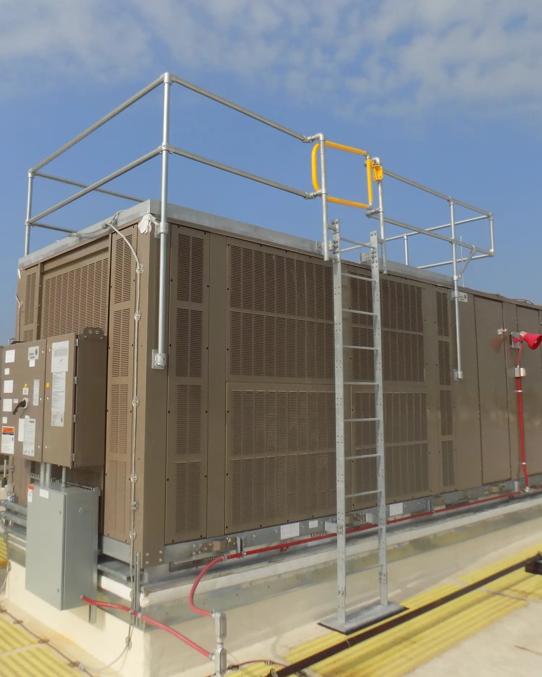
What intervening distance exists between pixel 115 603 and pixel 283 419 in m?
2.15

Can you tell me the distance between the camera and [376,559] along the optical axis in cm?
609

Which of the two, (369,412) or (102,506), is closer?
(102,506)

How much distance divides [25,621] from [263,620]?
246 centimetres

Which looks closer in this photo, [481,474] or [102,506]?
[102,506]

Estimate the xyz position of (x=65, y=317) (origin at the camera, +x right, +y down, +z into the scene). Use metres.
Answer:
(-2.13, -0.21, 5.76)

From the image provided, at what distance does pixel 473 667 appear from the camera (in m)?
4.58

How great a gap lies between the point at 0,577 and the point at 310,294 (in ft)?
16.8

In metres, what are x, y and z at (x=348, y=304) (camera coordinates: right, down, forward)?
(0.87, -0.38, 6.18)

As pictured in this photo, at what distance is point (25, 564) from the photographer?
5.71m

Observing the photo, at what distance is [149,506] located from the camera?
4398 mm

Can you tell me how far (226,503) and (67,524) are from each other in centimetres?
133

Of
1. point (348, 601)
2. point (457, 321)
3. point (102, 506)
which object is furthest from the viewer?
point (457, 321)

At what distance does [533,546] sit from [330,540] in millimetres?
4176

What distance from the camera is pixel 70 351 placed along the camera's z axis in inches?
189

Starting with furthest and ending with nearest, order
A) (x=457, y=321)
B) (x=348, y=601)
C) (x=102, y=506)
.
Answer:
(x=457, y=321)
(x=348, y=601)
(x=102, y=506)

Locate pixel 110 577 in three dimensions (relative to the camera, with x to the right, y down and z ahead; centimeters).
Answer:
(-135, 201, 466)

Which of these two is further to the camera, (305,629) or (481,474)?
(481,474)

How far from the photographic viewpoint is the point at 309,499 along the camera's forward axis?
554 cm

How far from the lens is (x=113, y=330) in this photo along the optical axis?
195 inches

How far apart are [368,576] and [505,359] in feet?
13.3

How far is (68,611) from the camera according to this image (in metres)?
5.15

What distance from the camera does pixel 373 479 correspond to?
6164mm
